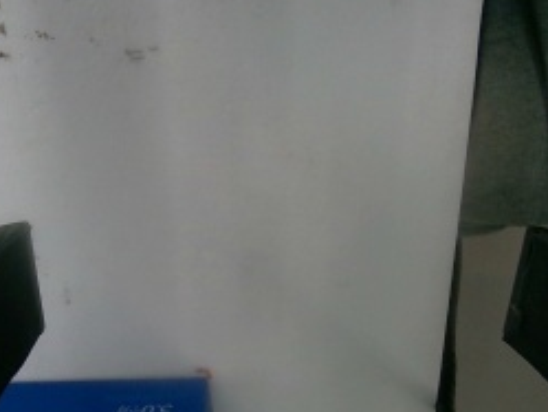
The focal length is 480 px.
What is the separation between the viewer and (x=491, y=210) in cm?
39.7

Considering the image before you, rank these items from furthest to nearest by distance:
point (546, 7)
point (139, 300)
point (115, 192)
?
point (546, 7), point (139, 300), point (115, 192)

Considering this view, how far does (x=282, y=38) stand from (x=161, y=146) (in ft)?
0.26

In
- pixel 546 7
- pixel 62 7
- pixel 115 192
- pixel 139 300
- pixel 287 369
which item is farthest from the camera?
pixel 546 7

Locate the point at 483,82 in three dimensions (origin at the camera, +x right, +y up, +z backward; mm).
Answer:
(148, 88, -361)

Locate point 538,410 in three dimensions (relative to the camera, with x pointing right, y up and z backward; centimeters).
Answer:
(61.9, -48.4, -117.3)

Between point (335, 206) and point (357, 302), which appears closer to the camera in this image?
point (335, 206)

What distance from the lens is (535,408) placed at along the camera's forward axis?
3.841 feet

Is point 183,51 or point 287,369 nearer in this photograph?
point 183,51

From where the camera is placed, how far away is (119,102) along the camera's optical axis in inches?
9.03

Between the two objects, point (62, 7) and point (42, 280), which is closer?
point (62, 7)

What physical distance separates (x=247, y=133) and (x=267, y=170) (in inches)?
0.86

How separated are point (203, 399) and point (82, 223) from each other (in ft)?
0.40

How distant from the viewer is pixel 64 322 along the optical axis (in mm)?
269

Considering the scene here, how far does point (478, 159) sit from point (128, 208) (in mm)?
261

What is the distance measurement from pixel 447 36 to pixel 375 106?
4.4cm

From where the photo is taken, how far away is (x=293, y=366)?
28.9 centimetres

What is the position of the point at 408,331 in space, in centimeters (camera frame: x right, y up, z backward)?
(7.8, -7.4, -28.6)

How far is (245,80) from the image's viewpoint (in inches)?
9.10

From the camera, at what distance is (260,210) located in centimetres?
25.4

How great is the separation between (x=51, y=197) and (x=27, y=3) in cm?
9.5

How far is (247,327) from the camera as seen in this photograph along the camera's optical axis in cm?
27.8

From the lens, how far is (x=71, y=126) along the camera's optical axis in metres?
0.23
